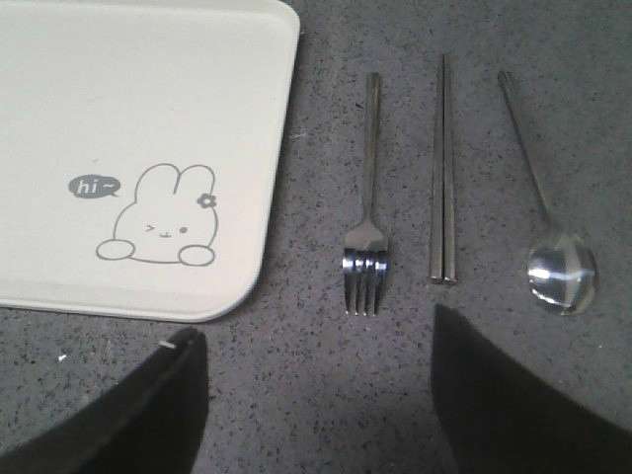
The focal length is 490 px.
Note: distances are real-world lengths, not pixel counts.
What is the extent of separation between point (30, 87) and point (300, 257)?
23.7cm

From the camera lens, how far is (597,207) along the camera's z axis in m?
0.292

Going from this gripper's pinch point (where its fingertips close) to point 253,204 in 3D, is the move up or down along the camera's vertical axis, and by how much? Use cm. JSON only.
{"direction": "up", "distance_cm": 4.4}

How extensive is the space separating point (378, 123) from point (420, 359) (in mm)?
160

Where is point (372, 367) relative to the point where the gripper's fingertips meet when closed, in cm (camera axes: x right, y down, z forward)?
(2.7, 3.9, 12.7)

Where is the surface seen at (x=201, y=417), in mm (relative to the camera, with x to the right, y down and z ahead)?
(-25, 43, 110)

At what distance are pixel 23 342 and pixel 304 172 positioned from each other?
7.10 inches

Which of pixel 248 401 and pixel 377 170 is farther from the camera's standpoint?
pixel 377 170

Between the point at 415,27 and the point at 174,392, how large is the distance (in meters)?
0.360

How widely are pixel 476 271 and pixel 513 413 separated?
0.203m

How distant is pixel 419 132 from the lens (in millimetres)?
324

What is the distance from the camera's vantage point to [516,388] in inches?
3.22

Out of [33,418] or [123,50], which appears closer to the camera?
[33,418]

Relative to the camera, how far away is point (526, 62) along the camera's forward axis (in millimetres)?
359

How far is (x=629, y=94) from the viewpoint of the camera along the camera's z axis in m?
0.341

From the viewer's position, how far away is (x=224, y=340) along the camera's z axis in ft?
0.826

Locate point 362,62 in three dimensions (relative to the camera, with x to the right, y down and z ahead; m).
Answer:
(0.037, -0.120, 0.361)

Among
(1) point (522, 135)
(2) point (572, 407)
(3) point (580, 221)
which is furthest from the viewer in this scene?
(1) point (522, 135)

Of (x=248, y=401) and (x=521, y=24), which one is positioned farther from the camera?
(x=521, y=24)

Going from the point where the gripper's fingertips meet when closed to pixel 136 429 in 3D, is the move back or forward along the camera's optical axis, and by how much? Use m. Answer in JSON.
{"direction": "back", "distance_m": 0.041}

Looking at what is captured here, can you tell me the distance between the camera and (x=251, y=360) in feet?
0.807

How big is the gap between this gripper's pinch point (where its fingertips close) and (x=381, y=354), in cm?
13.8

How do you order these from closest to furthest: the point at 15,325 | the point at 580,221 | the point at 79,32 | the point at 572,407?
the point at 572,407, the point at 15,325, the point at 580,221, the point at 79,32

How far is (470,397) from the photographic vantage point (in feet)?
0.306

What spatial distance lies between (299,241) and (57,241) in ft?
0.457

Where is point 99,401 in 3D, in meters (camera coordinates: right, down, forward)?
(-0.036, 0.029, 0.082)

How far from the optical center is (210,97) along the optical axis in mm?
342
